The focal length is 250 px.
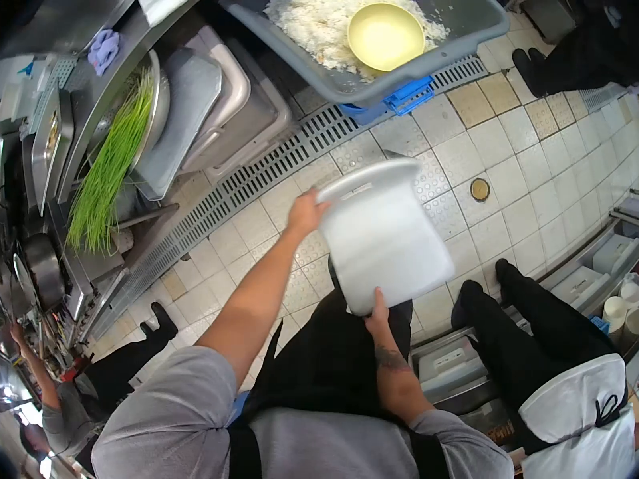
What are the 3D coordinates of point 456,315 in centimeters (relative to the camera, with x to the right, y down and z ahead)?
(72.4, 39.7, 111.4)

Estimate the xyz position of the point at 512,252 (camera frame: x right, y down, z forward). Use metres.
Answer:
(0.999, 0.056, 0.986)

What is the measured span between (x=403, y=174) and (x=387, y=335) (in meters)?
0.399

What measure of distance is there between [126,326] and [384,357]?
2.854 m

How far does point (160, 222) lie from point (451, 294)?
180.1 centimetres

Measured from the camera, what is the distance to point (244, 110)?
713mm

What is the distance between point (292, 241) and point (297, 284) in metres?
0.881

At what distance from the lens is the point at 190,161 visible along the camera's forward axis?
0.512 meters

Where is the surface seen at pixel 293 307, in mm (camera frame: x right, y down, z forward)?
(-149, 377, 1339)

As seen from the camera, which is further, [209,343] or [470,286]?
[470,286]

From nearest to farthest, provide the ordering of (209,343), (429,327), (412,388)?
(209,343) → (412,388) → (429,327)

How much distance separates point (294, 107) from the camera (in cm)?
102.9

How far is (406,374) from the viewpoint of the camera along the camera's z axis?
0.400 metres

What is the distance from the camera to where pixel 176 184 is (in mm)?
1307

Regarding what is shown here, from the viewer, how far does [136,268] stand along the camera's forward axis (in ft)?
5.162

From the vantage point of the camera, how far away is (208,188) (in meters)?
1.262

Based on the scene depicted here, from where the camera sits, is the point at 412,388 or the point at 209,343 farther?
the point at 412,388

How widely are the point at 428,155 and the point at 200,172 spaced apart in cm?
119.1

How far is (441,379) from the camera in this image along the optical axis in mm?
809

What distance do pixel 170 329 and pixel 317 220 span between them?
1.731 metres

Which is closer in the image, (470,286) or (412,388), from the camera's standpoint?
(412,388)

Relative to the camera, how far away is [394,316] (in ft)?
2.288

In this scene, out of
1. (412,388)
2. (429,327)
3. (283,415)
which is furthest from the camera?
(429,327)
